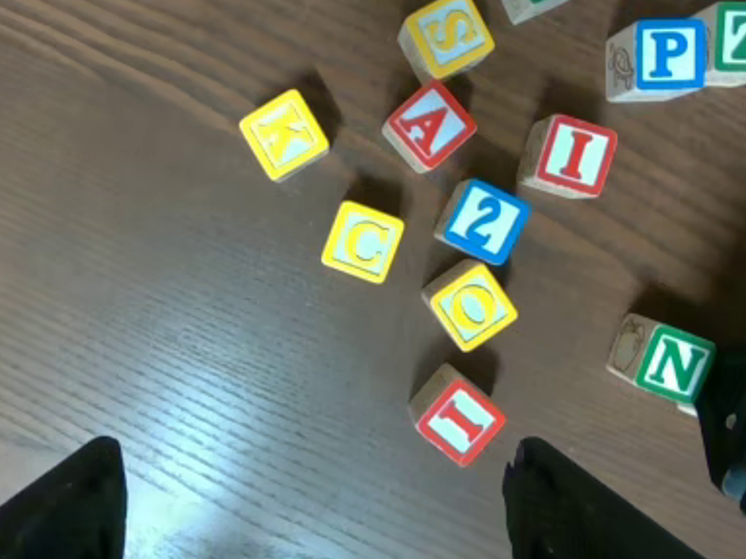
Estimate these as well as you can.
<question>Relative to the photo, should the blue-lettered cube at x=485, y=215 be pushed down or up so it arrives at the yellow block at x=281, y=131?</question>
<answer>Up</answer>
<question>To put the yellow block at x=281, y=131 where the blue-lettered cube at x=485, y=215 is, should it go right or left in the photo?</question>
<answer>Right</answer>
